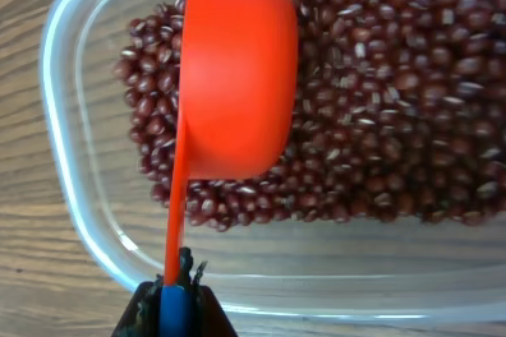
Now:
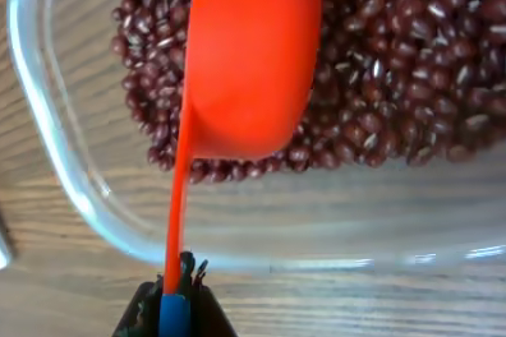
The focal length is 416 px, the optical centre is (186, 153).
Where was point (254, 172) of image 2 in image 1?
[260, 218]
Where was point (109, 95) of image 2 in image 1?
[99, 126]
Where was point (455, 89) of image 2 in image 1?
[469, 160]
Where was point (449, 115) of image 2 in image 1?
[463, 182]
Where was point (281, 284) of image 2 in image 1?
[260, 333]
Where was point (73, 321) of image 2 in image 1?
out of view
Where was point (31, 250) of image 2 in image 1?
out of view
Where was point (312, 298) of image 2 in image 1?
out of view
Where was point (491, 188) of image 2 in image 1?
[470, 250]
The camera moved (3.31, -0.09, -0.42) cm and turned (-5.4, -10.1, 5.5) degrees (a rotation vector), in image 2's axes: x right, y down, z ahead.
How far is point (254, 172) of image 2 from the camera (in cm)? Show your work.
Match in image 1: (260, 218)
Lens distortion: small
Without the rotation = (260, 218) rotated by (5.4, 10.1, -5.5) degrees = (342, 169)
Disparity in x = 342 − 254 = 88 px
Pixels from centre = 342 − 186 = 156 px
Depth = (focal length × move right − pixels from centre × move ahead) ÷ disparity = (416 × 3.31 − 156 × (-0.42)) ÷ 88 = (1376.96 − (-65.52)) ÷ 88 = 1442.48 ÷ 88 = 16.4 cm
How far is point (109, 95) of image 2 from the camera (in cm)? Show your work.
Match in image 1: (99, 126)
Lens distortion: small
Without the rotation = (99, 126) rotated by (5.4, 10.1, -5.5) degrees = (169, 92)
Disparity in x = 169 − 109 = 60 px
Pixels from centre = 169 − 186 = -17 px
Depth = (focal length × move right − pixels from centre × move ahead) ÷ disparity = (416 × 3.31 − (-17) × (-0.42)) ÷ 60 = (1376.96 − 7.14) ÷ 60 = 1369.82 ÷ 60 = 22.8 cm
